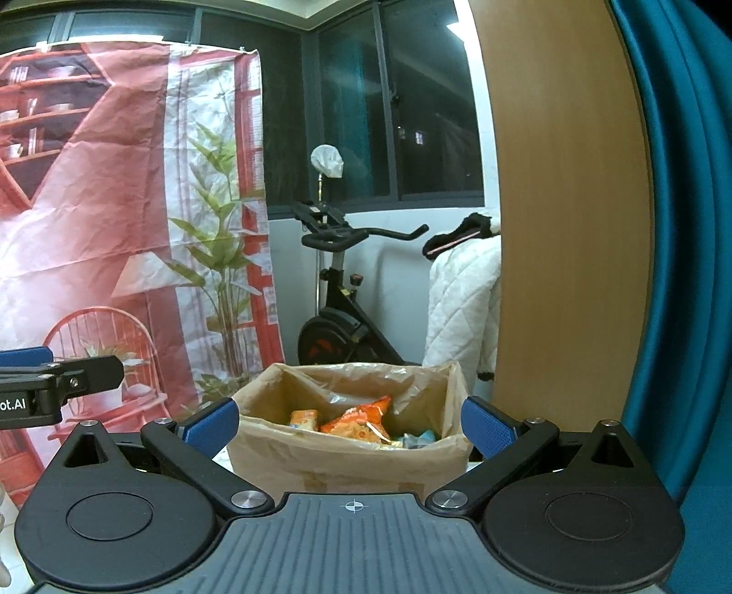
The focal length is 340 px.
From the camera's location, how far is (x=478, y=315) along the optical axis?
2.705 feet

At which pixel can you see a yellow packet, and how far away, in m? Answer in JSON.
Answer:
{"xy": [304, 418], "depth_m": 0.514}

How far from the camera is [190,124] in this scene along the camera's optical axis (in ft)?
3.010

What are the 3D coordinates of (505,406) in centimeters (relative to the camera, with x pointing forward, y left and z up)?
(70.0, -34.6, -19.4)

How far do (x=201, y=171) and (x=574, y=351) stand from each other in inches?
45.62

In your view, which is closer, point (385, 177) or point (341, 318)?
point (341, 318)

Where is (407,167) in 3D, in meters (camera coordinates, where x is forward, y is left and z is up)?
(1.504, -0.268, 0.724)

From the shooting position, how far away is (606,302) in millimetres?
499

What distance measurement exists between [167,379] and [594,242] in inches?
47.88

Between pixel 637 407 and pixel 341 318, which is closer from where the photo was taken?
pixel 637 407

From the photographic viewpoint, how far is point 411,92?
1.365m

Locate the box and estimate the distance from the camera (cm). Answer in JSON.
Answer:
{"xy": [320, 458], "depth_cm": 34.9}

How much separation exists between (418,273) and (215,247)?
82.7cm

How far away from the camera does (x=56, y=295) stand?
708 mm

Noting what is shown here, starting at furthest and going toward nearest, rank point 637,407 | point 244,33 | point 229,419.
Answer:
point 244,33, point 637,407, point 229,419

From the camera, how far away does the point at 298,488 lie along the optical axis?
1.228 feet

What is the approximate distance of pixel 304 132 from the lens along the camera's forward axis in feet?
5.745

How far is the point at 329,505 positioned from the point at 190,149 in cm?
118.7

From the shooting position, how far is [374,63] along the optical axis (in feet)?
4.727
